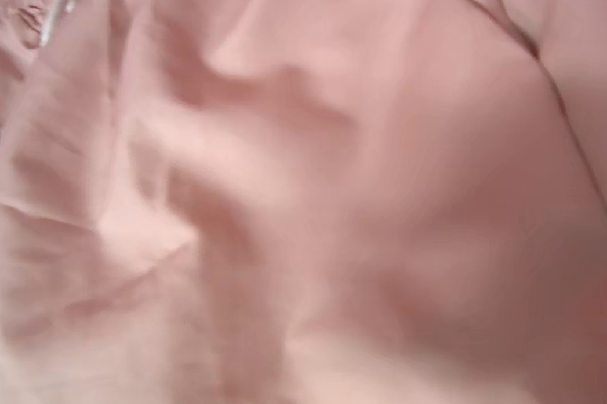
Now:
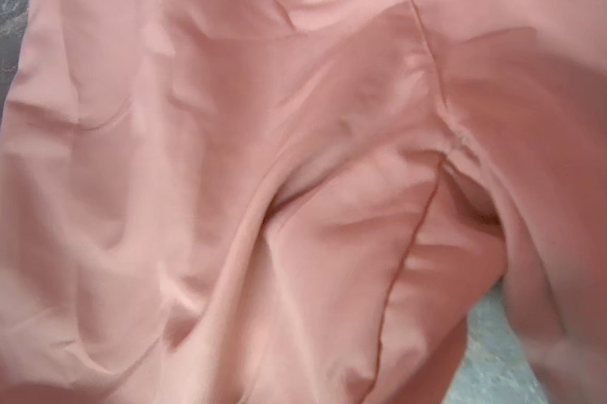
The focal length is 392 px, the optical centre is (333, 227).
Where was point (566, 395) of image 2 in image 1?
out of view
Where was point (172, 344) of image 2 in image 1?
out of view
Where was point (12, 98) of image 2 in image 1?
out of view
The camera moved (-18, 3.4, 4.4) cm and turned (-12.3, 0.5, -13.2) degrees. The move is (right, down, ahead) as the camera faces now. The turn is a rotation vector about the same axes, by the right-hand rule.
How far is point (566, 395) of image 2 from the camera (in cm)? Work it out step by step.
Match in image 1: out of view, so can't triangulate
Depth by eye ~ 12.7 cm
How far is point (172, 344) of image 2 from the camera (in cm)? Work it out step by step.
Match in image 1: out of view, so can't triangulate
Depth by eye ~ 16.6 cm
